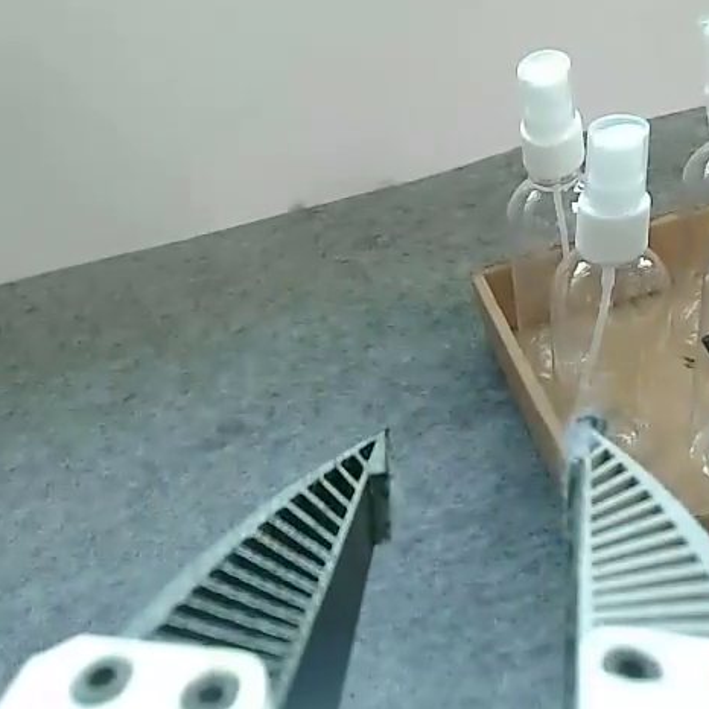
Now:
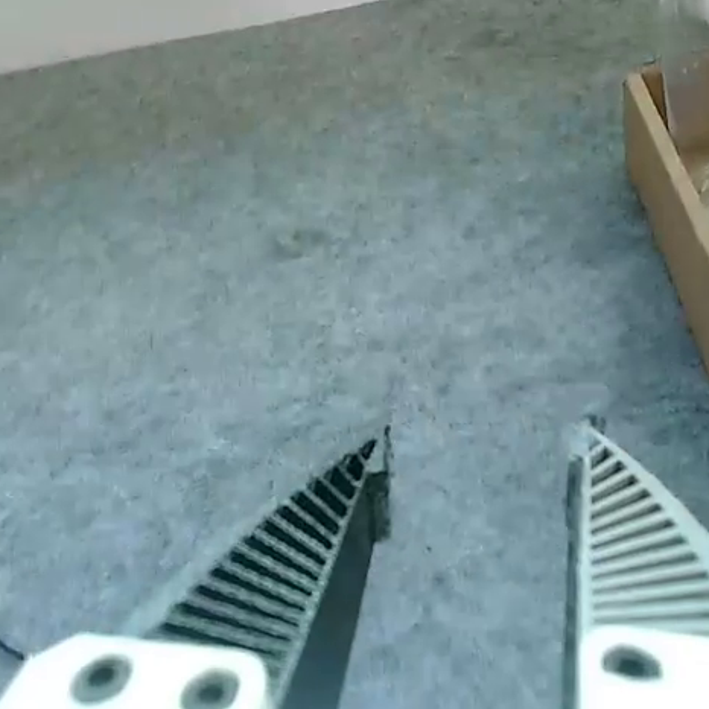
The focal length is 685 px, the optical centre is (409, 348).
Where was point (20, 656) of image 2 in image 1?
out of view
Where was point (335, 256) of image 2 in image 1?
[255, 442]
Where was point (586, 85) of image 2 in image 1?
[451, 277]
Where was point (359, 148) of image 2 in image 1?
[271, 343]
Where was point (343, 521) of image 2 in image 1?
on the gripper
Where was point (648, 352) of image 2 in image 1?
[516, 496]
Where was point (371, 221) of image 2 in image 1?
[285, 406]
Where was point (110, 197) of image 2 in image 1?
[50, 406]
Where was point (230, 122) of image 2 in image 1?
[157, 329]
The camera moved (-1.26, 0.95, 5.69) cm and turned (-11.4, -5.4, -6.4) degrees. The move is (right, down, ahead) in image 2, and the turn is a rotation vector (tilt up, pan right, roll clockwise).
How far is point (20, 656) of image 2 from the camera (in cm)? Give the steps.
In image 1: out of view, so can't triangulate
Estimated depth ≈ 20.8 cm
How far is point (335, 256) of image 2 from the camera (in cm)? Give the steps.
In image 1: (255, 442)
Lens distortion: small
Corrected for the turn = (255, 442) rotated by (11.4, 5.4, 6.4) degrees = (321, 291)
Disparity in y = 291 - 256 = 35 px
Pixels from centre = 291 - 348 = -57 px
Depth = (focal length · move down - pixels from centre · move ahead) / disparity = (685 · 0.95 - (-57) · 5.69) / 35 = (650.75 - (-324.33)) / 35 = 975.08 / 35 = 27.9 cm
